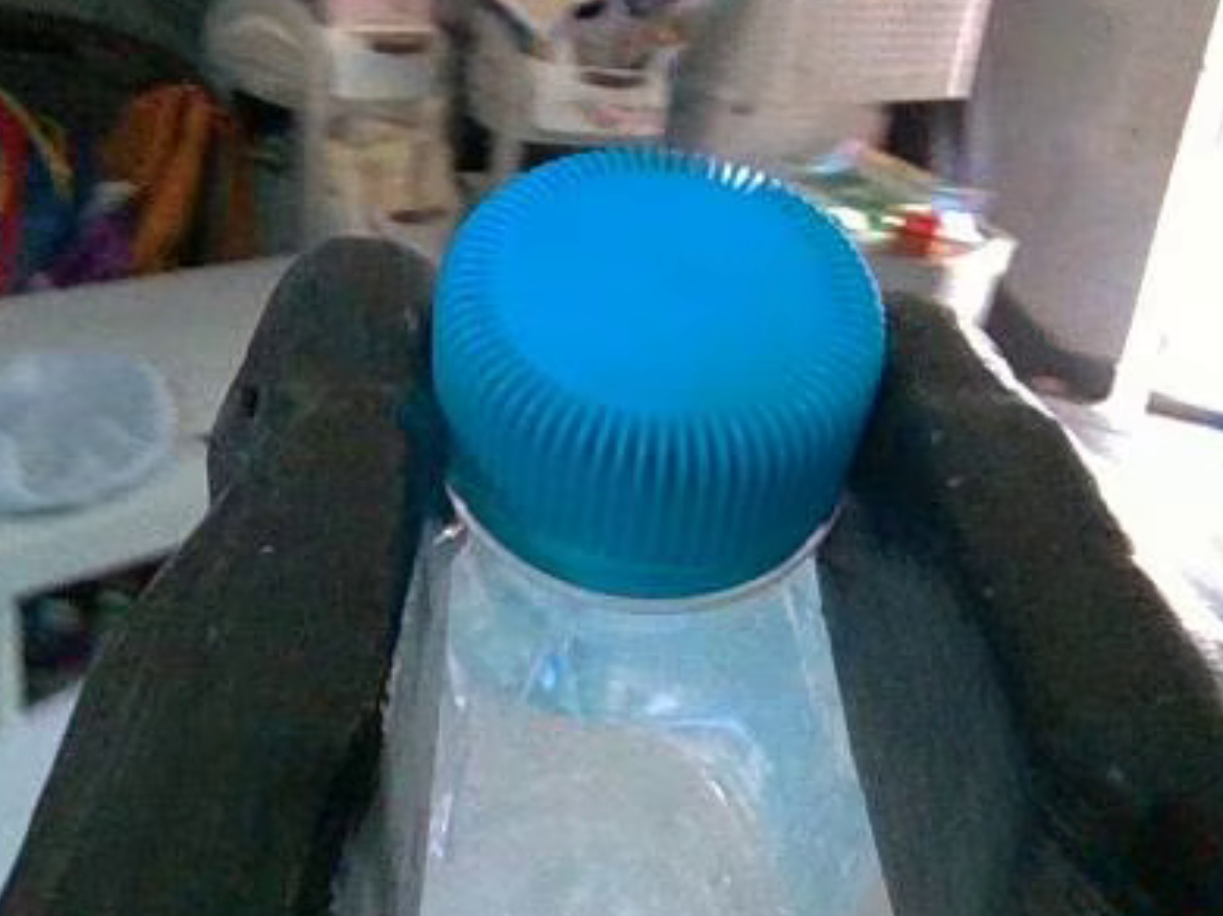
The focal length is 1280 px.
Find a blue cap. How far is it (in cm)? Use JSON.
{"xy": [660, 334], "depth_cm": 8.0}
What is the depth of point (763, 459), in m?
0.08
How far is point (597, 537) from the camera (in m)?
0.08
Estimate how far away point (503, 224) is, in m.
0.09
